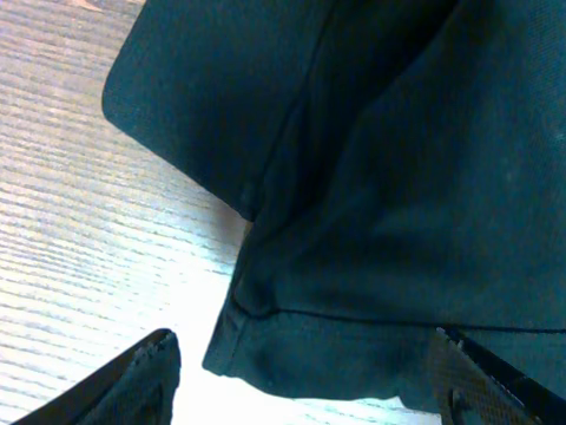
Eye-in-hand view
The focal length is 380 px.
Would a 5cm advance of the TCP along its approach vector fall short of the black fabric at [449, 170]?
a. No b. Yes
b
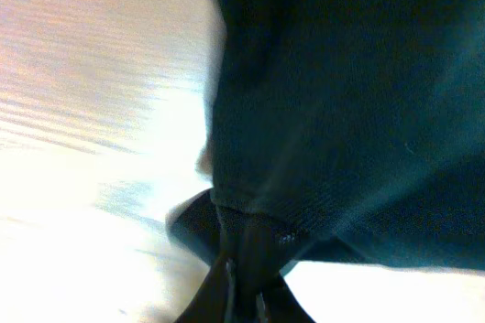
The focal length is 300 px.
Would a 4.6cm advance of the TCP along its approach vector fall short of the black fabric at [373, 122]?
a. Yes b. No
a
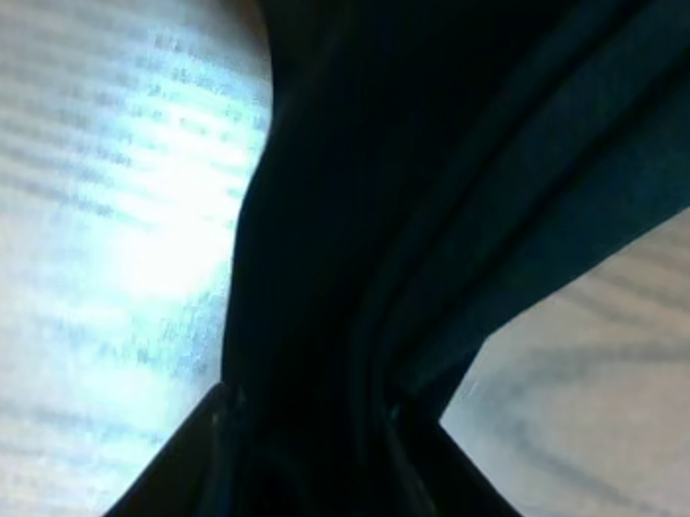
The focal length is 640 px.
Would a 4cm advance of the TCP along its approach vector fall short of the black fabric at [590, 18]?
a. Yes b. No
a
